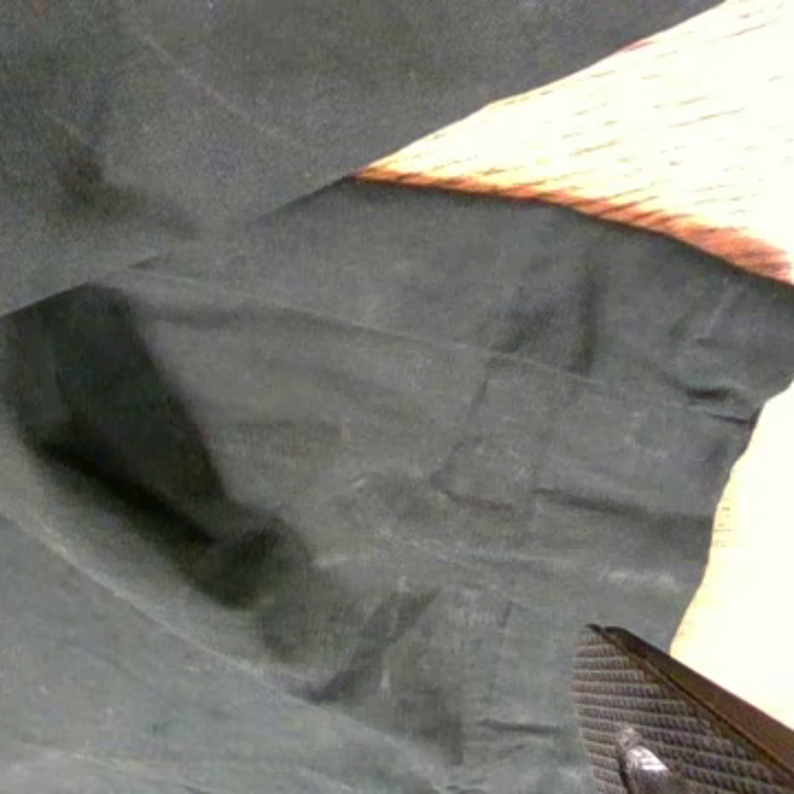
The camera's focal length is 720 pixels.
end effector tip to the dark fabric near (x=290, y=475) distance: 9.0 cm
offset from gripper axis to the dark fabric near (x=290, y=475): left 0.3 cm, down 2.4 cm
